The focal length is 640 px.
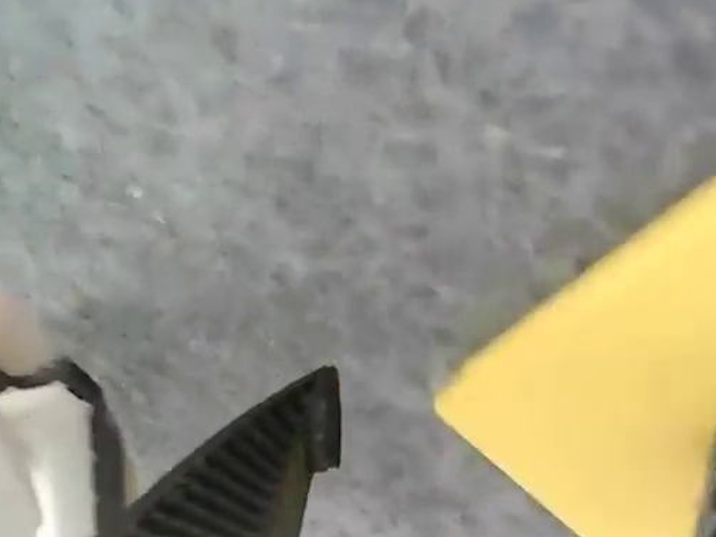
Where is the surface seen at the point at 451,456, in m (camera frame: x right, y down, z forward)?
(0.019, 0.039, 0.132)

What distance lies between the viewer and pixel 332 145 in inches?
4.21

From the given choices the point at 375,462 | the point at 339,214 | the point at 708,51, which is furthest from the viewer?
the point at 375,462

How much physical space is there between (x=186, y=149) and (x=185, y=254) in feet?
0.068

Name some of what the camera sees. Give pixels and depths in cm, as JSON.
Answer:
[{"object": "yellow triangle", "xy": [645, 360], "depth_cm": 10.6}]

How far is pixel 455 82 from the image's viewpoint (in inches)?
3.88

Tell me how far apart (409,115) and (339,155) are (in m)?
0.013

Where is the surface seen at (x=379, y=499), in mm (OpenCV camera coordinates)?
(5, 51, 142)

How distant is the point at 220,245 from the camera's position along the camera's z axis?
0.120 metres

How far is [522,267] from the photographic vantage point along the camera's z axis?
0.110 m

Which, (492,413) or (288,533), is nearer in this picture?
(288,533)

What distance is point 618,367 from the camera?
0.108 meters

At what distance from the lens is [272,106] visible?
0.348ft

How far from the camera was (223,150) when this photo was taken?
0.111 meters

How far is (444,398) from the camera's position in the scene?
12.0 centimetres

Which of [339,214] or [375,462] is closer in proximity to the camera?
[339,214]

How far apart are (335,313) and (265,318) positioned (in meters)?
0.014

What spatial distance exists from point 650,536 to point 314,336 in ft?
0.244
